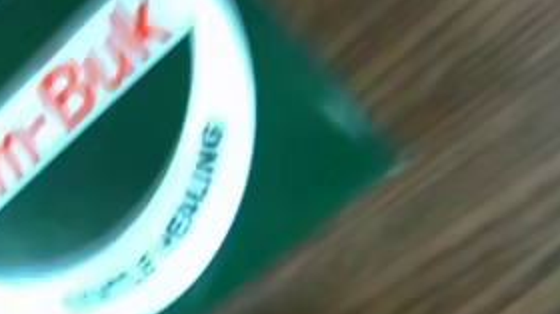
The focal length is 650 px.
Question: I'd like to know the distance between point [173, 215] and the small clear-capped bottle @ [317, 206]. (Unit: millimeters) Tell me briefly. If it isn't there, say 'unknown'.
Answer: unknown

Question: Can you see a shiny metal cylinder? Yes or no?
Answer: No.

